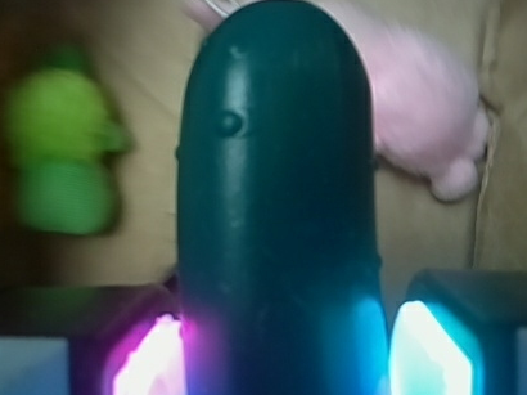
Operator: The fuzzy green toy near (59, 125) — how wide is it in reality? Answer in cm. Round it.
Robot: 4 centimeters
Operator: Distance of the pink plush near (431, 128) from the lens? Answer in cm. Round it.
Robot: 13 centimeters
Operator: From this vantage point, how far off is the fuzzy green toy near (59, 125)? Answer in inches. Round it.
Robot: 6 inches
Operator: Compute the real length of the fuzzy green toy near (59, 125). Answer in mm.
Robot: 77 millimeters
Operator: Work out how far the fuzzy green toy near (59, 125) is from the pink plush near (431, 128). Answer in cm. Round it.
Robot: 13 centimeters
